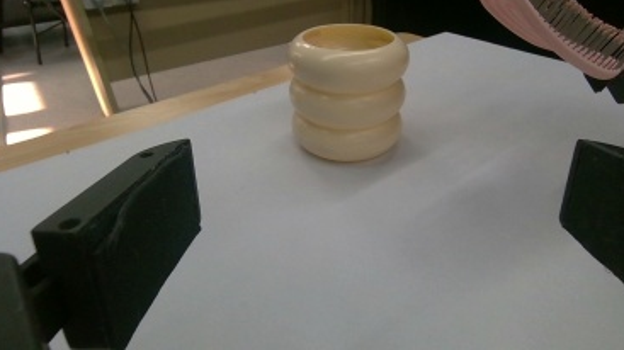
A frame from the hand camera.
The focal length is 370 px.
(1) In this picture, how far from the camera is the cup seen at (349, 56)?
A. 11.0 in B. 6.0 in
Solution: A
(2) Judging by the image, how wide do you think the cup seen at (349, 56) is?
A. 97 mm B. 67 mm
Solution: A
